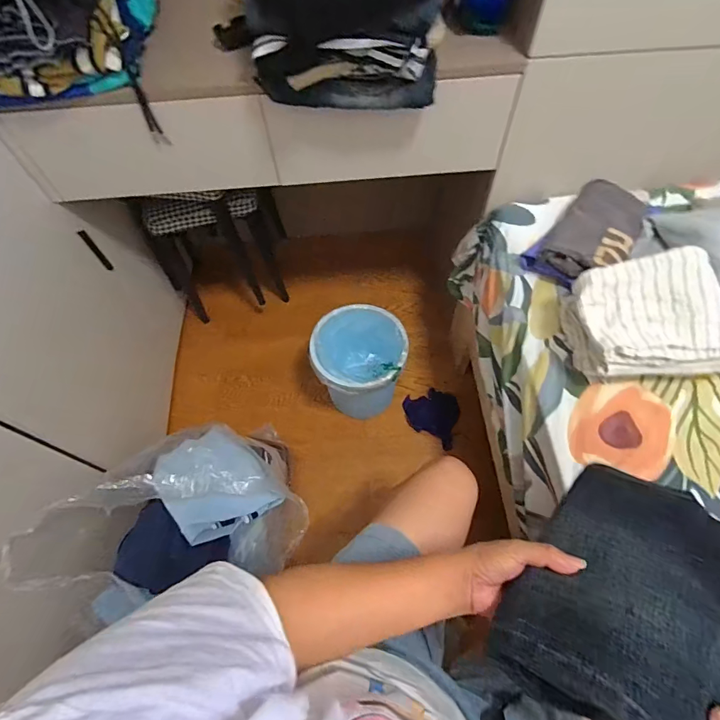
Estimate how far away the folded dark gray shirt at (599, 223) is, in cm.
72.2
